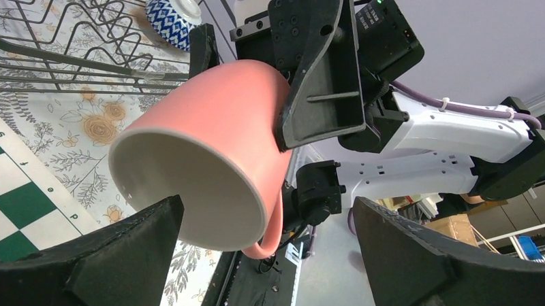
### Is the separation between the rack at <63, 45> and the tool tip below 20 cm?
No.

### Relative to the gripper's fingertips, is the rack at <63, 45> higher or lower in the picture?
Higher.

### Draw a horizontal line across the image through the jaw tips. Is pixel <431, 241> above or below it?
Below.

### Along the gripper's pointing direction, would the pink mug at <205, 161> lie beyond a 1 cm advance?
Yes.

